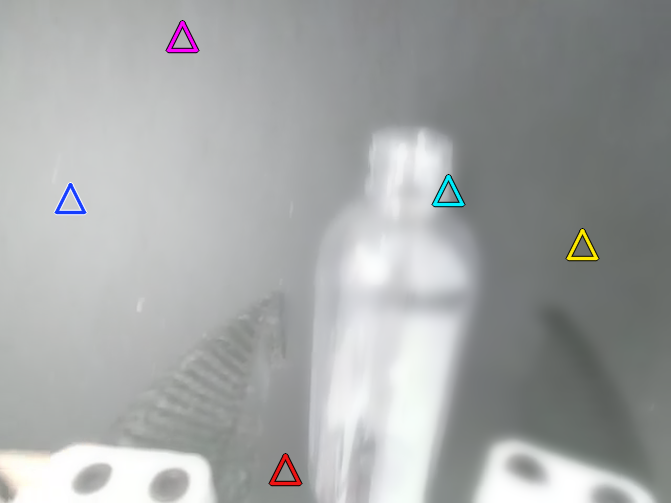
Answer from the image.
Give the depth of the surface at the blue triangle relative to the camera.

The camera is 14.1cm from the surface at the blue triangle.

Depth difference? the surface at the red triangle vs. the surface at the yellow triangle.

4.5cm, approximately.

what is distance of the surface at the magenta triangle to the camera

About 12.1cm from the camera.

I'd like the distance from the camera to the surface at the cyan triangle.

It's 13.6cm away.

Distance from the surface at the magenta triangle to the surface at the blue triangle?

They're about 5.9cm apart.

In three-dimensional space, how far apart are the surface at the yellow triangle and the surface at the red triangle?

It's about 13.5cm.

